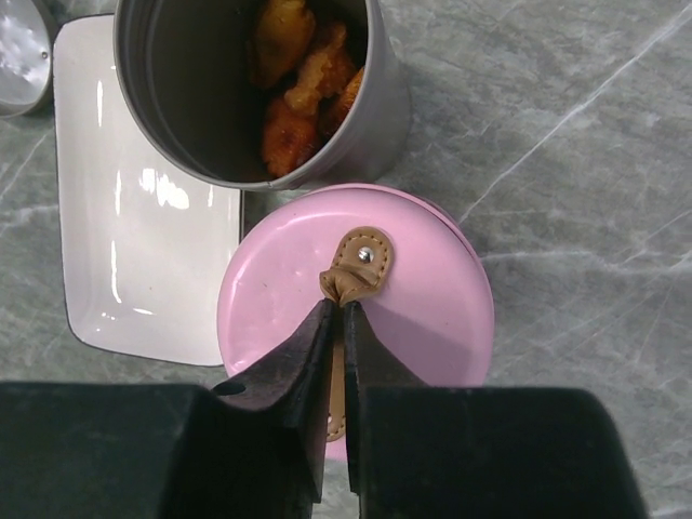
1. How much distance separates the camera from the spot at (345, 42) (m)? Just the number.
0.250
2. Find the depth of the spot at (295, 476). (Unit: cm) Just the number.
6.2
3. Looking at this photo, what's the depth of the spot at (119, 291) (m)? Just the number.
0.349
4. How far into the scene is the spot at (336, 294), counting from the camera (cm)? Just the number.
14.4
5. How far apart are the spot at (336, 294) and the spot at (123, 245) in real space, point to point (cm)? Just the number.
27.0
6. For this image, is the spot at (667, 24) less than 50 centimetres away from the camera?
yes
